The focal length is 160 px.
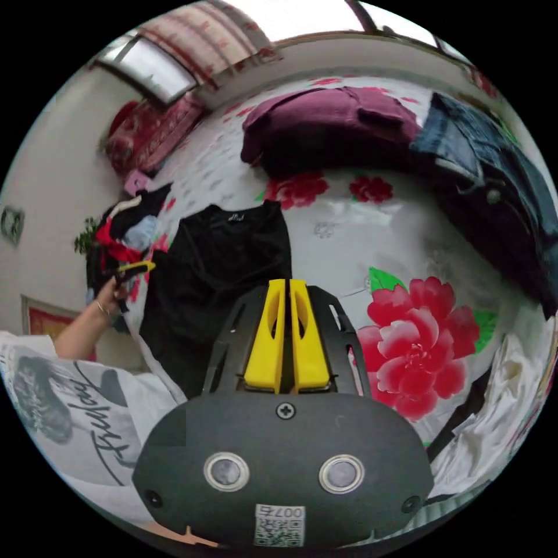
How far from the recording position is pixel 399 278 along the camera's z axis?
0.224 metres

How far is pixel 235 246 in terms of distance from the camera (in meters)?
0.371

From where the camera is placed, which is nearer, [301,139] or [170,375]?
[301,139]

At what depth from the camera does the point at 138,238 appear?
0.600 m

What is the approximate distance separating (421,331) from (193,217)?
668 millimetres

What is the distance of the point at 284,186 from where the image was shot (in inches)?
14.43

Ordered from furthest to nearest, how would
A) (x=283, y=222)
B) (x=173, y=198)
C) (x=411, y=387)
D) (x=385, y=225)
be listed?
(x=173, y=198) > (x=283, y=222) > (x=385, y=225) > (x=411, y=387)

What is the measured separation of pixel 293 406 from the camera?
0.151 feet

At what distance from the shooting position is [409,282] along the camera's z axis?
0.215 m

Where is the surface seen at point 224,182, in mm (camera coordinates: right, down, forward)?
(-197, -358, 488)

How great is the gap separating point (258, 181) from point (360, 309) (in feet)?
1.381

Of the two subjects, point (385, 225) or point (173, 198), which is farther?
point (173, 198)

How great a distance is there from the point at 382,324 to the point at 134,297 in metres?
0.938

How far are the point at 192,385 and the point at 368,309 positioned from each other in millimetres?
419

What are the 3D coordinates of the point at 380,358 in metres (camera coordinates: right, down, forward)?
(0.154, 0.113, 0.207)

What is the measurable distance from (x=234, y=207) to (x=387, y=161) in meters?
0.400

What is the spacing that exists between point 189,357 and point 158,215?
0.800 meters

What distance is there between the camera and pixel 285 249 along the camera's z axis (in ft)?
0.992

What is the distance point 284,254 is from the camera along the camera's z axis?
0.300 meters

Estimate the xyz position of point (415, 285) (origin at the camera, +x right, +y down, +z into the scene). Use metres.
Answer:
(0.219, 0.002, 0.209)

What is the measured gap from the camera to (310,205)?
0.323m

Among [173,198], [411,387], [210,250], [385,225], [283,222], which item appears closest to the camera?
[411,387]

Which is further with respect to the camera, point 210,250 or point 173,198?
point 173,198
